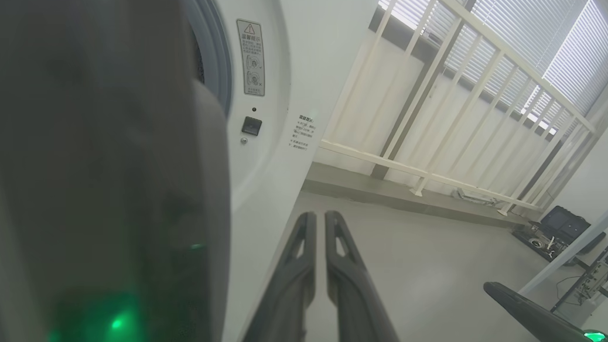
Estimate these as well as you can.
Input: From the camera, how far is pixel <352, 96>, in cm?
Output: 140.3
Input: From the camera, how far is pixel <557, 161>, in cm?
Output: 194.3
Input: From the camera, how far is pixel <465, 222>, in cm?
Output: 180.2
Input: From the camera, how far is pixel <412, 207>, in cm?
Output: 162.6
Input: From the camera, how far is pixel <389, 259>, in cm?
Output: 111.4
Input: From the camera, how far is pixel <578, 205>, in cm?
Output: 190.1
